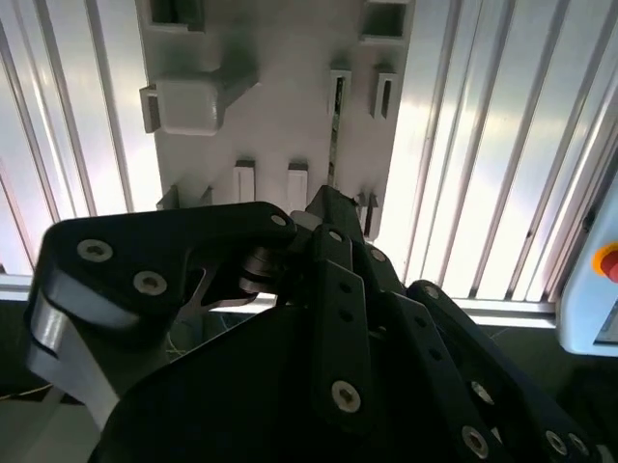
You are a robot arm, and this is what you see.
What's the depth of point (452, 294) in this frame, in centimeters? approx. 41.5 cm
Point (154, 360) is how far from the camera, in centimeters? approx. 7.3 cm
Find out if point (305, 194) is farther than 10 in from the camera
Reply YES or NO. YES
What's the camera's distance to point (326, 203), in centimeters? approx. 15.9 cm
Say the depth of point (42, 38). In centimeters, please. approx. 30.1 cm
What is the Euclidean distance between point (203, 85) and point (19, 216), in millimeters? approx. 318 mm
